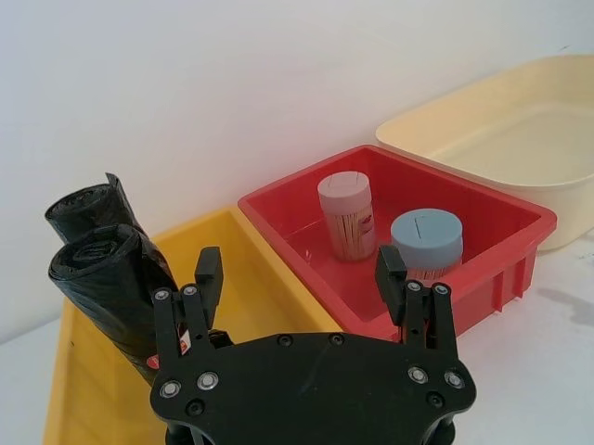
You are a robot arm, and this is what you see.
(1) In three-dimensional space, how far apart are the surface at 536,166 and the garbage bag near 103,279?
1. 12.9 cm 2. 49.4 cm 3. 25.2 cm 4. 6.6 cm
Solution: 2
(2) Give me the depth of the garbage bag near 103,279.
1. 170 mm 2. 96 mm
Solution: 1
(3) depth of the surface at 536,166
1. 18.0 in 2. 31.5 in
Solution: 1
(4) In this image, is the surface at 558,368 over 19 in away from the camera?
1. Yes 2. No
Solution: 2
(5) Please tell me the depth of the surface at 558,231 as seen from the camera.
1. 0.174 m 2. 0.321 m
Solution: 2
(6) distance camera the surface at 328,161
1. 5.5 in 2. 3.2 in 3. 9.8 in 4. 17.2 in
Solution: 4
